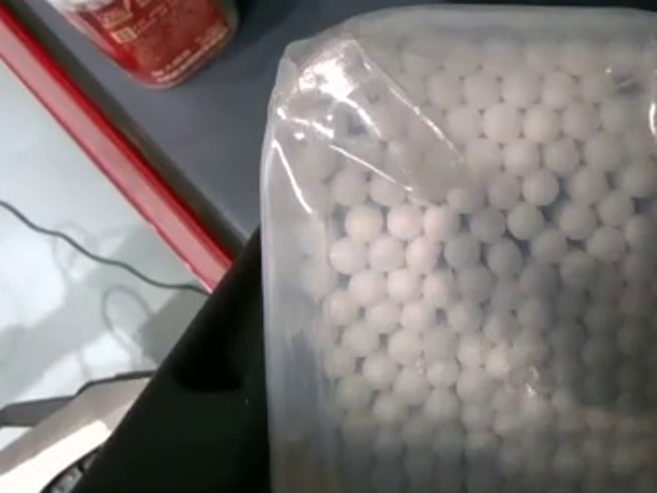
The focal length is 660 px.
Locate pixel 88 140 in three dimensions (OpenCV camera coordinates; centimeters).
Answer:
(-10.3, -4.6, 30.6)

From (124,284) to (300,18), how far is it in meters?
1.048

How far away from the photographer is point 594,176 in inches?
3.09

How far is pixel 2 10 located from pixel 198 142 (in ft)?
0.376

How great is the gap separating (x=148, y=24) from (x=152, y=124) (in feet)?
0.169

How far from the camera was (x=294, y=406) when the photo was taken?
0.284ft

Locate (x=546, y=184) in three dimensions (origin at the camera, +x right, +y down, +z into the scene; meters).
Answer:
(0.027, -0.008, 0.080)

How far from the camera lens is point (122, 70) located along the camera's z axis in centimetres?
28.2

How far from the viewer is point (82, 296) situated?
1280 millimetres

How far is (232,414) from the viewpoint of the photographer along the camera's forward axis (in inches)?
3.31

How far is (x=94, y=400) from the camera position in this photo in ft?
3.306

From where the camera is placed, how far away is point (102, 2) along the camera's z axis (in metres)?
0.230

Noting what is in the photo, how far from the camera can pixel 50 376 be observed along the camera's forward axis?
127.1cm

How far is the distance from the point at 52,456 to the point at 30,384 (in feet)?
1.068

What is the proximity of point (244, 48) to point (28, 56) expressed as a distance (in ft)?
0.315

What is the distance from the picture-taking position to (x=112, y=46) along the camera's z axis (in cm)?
25.8

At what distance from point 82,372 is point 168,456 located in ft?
4.153

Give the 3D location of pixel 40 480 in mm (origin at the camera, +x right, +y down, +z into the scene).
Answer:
(-390, 323, 998)
